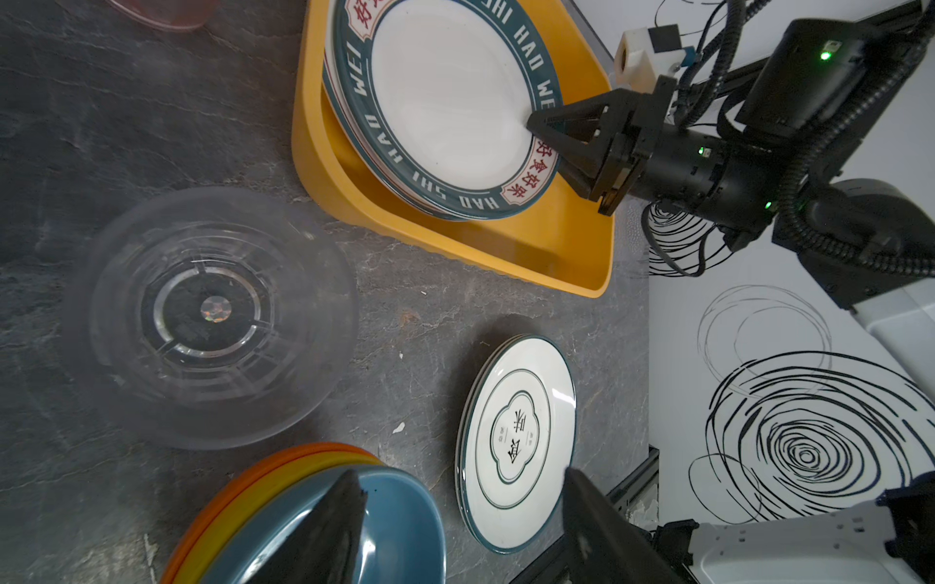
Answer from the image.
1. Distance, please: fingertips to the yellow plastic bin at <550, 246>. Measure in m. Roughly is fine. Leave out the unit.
0.36
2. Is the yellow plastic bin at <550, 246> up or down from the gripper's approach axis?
down
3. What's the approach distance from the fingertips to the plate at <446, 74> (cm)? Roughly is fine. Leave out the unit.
24
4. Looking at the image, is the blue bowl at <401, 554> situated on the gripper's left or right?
left
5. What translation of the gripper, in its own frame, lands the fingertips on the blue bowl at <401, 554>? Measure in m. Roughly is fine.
left: 0.03, then down: 0.11, then forward: 0.04
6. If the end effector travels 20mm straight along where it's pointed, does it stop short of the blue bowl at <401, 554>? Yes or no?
Yes
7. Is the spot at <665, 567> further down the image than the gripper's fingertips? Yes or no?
Yes
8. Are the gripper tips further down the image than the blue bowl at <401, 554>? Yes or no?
No
